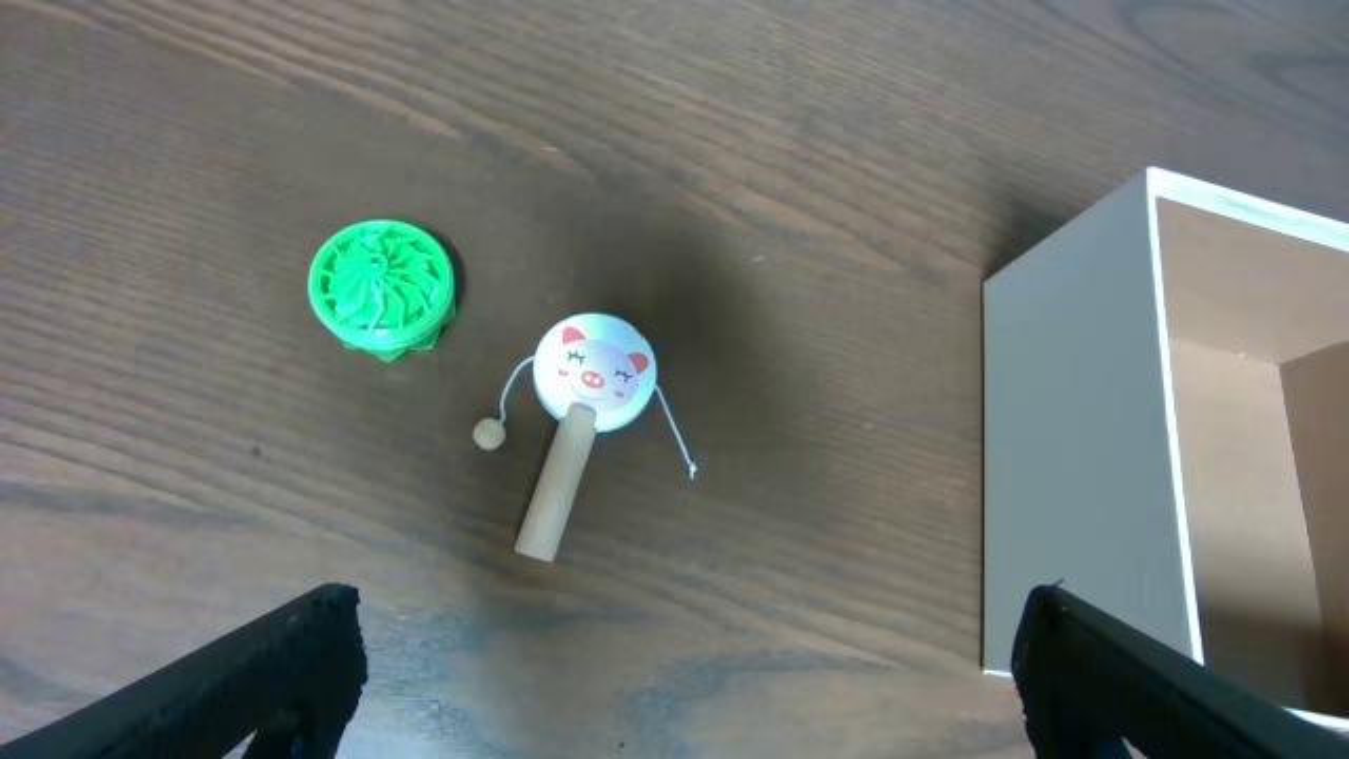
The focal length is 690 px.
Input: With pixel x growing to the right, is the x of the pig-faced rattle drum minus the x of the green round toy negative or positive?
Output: Positive
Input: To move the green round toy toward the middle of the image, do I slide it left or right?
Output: Right
